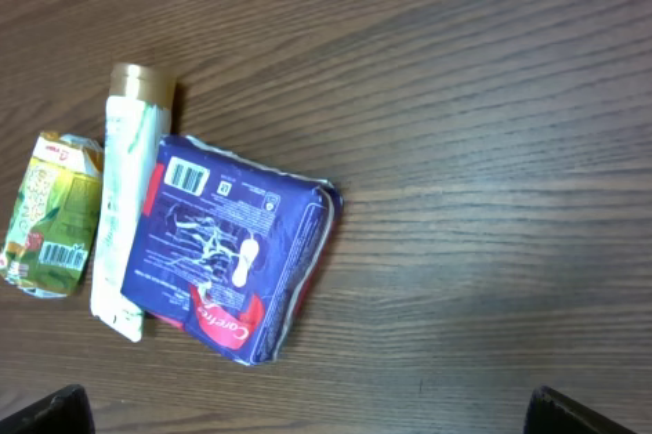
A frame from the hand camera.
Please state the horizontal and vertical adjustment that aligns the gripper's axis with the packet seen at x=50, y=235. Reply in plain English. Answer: To line the gripper up with the packet seen at x=50, y=235 in its own frame, it should move 211 mm to the left and 72 mm down.
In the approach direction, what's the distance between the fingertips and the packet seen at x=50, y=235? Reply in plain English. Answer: Ignoring sideways offset, the packet seen at x=50, y=235 is ahead of the fingertips along the gripper's pointing direction by 263 mm.
